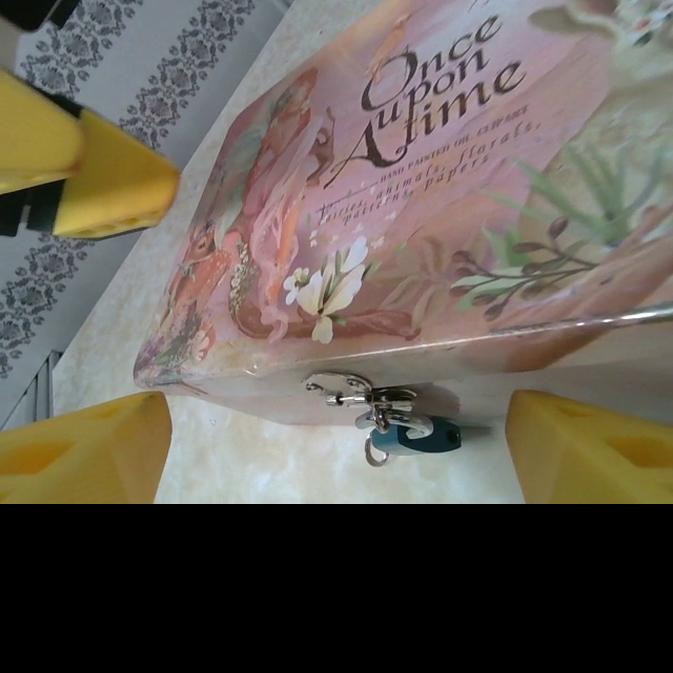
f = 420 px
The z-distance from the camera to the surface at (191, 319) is 17 centimetres.
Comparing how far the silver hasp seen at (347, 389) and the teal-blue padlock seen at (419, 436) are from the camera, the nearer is the silver hasp.
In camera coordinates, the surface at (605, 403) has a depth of 10 centimetres.
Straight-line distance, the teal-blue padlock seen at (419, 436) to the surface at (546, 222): 9 centimetres.
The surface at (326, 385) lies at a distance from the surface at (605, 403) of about 7 centimetres.
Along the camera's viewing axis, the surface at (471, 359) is 9 centimetres out.
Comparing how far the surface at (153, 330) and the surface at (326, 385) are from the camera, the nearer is the surface at (326, 385).
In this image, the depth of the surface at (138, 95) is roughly 65 centimetres.
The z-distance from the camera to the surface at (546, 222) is 8 centimetres.
